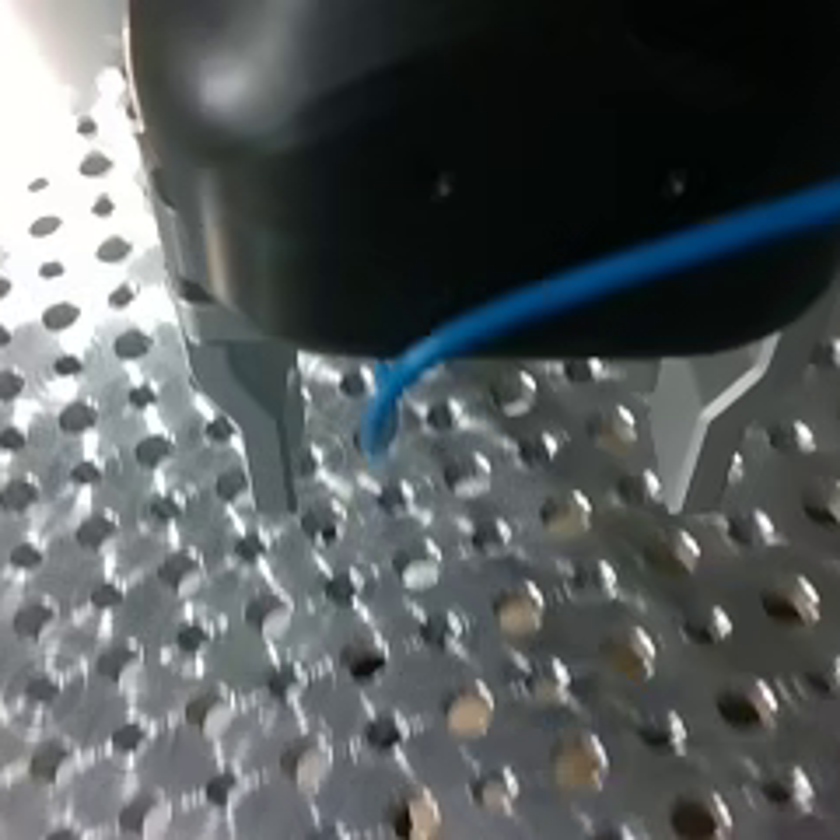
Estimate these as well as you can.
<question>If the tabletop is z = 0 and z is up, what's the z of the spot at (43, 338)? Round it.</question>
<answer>0 cm</answer>
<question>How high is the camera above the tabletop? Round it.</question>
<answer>18 cm</answer>
